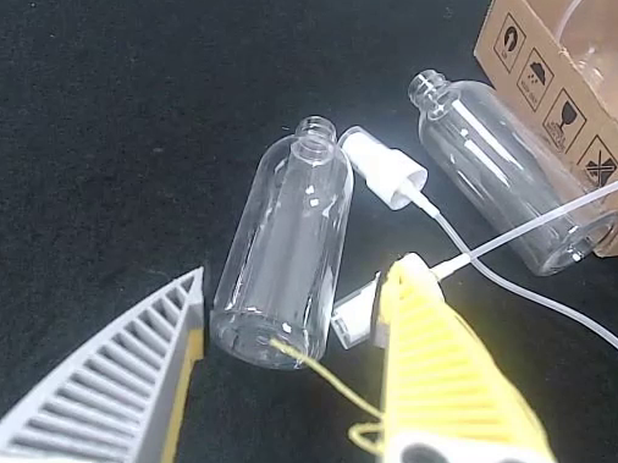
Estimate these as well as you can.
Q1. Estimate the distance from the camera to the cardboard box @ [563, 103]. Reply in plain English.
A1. The cardboard box @ [563, 103] is at a depth of 285 mm.

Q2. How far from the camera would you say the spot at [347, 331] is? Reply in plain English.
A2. The estimated depth of the spot at [347, 331] from the camera is 222 mm.

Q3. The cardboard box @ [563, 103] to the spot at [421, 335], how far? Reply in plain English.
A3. The actual distance between the cardboard box @ [563, 103] and the spot at [421, 335] is close to 217 mm.

